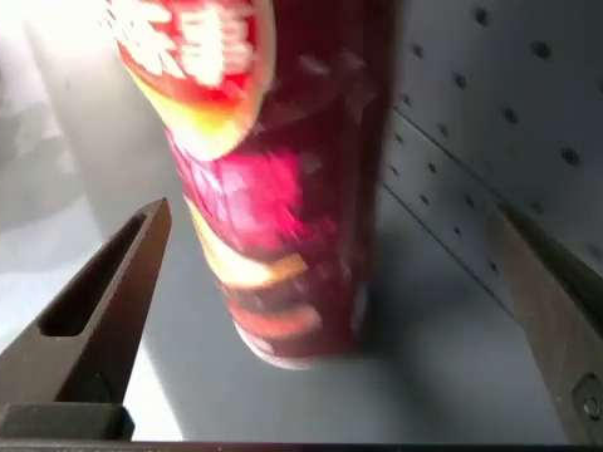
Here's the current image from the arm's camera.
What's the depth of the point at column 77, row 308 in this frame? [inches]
Maybe 3.3 inches.

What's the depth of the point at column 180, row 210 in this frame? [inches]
Maybe 10.0 inches.

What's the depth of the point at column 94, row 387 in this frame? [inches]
Maybe 3.0 inches.

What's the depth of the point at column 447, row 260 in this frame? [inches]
Maybe 8.7 inches.

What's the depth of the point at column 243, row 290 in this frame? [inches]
Maybe 5.3 inches.

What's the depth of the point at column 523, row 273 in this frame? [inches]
Maybe 4.0 inches.

